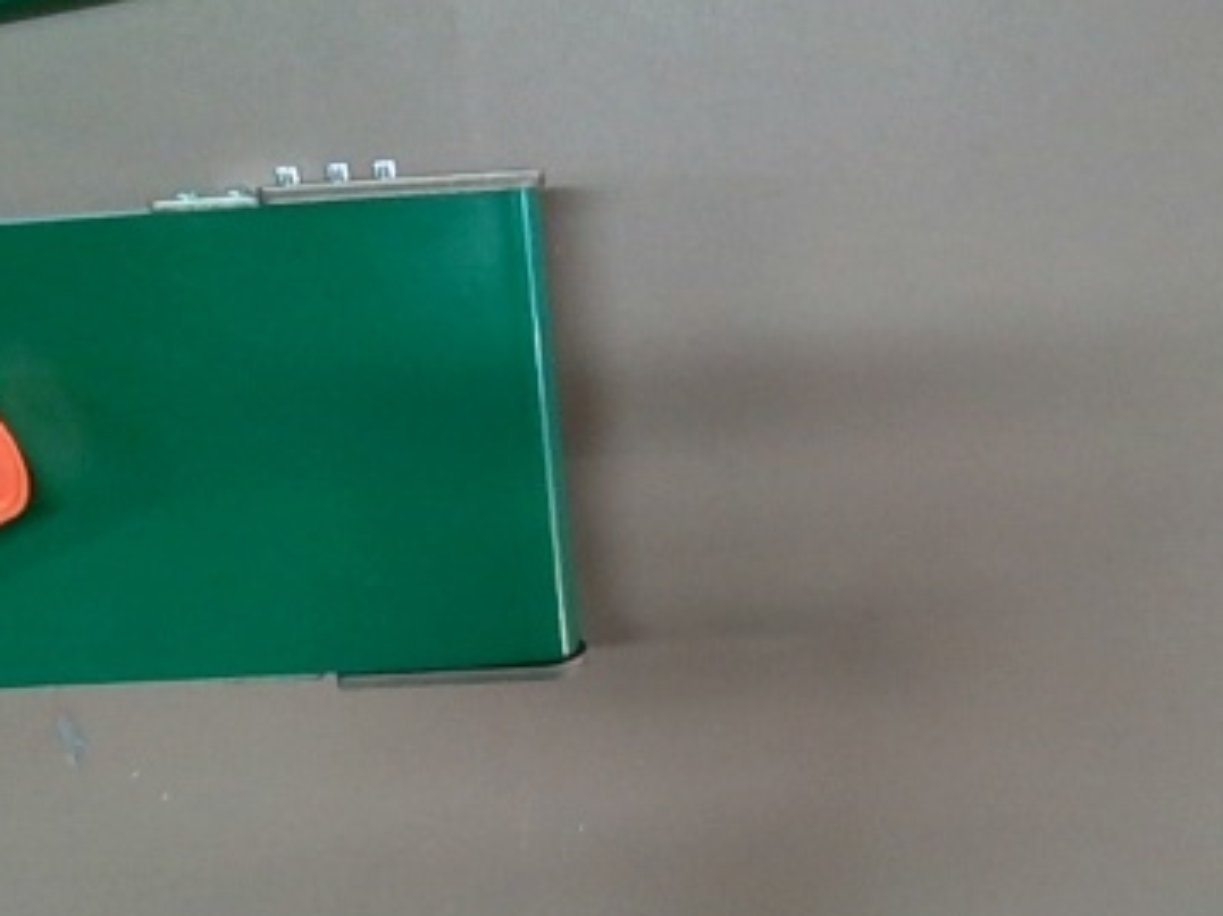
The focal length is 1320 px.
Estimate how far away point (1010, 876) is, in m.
0.54
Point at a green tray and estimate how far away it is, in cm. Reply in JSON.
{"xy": [281, 406], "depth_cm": 40.5}
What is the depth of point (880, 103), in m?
0.44
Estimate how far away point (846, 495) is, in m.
0.48
